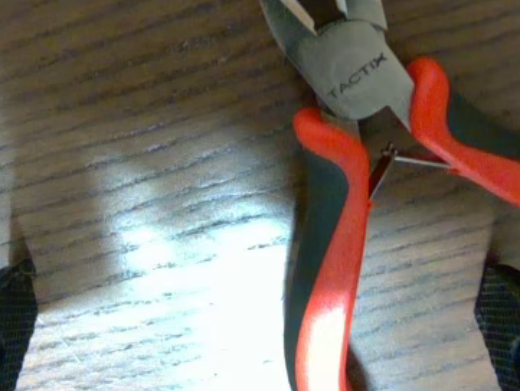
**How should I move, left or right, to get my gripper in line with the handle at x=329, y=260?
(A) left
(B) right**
B

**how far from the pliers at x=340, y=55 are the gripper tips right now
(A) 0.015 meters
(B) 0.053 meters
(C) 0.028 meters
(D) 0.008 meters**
B

